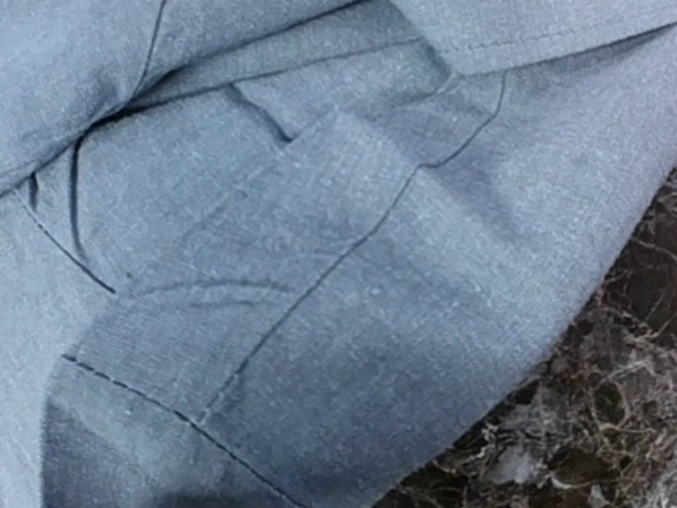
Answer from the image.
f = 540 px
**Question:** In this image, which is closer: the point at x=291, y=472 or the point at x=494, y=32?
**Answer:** the point at x=291, y=472

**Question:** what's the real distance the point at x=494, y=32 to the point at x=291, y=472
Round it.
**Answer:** 10 cm

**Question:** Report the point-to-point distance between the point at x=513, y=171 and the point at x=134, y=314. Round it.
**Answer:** 7 cm

